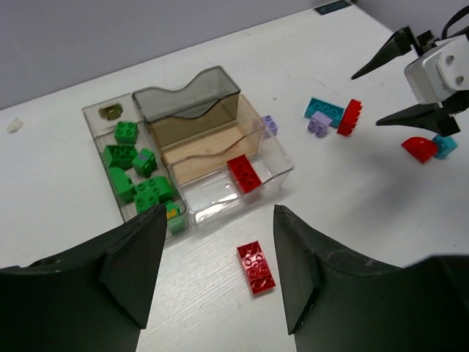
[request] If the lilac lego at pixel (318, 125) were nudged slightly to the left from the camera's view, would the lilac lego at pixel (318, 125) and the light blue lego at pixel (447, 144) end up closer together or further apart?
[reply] further apart
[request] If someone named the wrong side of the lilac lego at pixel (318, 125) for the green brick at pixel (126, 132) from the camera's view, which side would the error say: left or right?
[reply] right
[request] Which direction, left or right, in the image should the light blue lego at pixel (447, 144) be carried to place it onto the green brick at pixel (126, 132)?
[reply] left
